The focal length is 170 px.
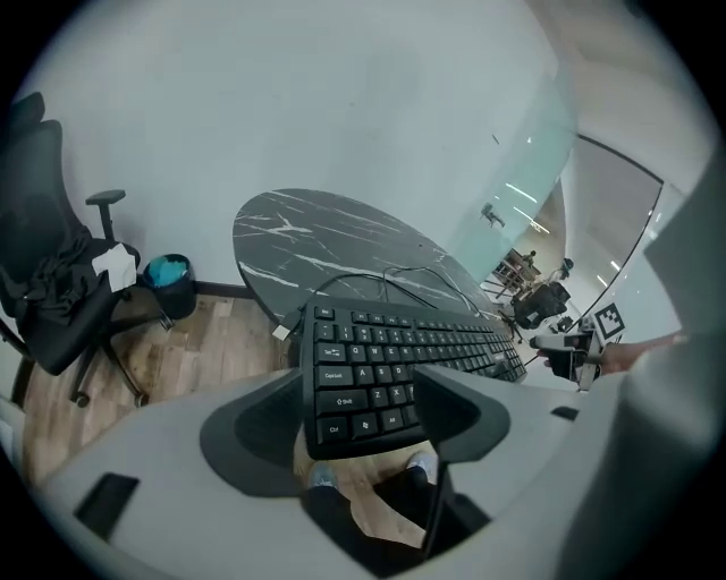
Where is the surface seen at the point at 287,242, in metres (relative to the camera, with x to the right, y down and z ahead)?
(-0.125, -0.074, 0.271)

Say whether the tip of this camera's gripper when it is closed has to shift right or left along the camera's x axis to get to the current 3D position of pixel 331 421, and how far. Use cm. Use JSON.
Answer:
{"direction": "left", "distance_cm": 2.9}

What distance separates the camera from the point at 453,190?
837 millimetres

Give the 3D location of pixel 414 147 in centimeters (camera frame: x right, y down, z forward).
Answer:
(23.8, -63.3, 63.4)

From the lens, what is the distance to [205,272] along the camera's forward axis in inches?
28.34

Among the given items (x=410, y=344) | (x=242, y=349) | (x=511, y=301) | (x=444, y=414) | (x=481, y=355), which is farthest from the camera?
(x=511, y=301)

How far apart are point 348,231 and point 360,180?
429 millimetres

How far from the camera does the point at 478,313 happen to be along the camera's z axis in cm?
39.9

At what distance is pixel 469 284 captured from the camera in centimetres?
53.5

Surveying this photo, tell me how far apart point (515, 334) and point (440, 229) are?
2.452 meters

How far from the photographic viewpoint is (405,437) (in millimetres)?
111

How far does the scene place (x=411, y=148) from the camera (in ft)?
2.087

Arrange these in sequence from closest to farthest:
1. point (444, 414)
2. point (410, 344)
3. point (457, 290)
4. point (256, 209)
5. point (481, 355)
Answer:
point (444, 414)
point (410, 344)
point (481, 355)
point (256, 209)
point (457, 290)

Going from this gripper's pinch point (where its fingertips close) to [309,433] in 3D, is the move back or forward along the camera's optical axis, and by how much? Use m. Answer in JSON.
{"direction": "back", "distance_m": 0.018}

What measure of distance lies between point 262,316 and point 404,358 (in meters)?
0.988

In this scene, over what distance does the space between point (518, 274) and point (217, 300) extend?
206.85 inches

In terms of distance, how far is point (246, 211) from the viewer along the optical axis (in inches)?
11.53

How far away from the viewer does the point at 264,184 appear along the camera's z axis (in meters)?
0.572

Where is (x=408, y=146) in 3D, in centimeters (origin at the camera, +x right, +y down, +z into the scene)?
(21.0, -62.8, 62.6)

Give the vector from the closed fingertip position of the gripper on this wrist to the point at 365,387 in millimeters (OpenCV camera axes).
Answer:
(-5, 30, 19)

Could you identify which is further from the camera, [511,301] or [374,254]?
[511,301]

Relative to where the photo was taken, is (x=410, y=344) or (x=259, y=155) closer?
(x=410, y=344)

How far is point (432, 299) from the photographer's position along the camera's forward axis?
34.1 centimetres

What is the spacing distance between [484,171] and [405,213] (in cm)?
59.5

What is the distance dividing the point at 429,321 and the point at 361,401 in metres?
0.145

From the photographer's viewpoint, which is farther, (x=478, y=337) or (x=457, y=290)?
(x=457, y=290)

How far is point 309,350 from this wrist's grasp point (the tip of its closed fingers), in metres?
0.057
